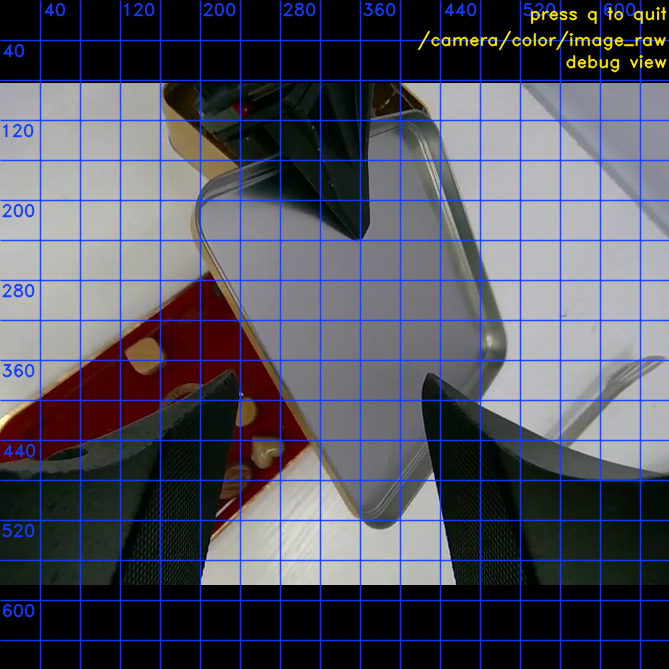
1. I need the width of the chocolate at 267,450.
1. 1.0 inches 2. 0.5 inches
1. 1.0 inches
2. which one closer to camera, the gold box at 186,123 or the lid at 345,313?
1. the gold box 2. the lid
2. the lid
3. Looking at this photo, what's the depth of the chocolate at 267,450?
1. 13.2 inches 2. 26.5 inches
1. 13.2 inches
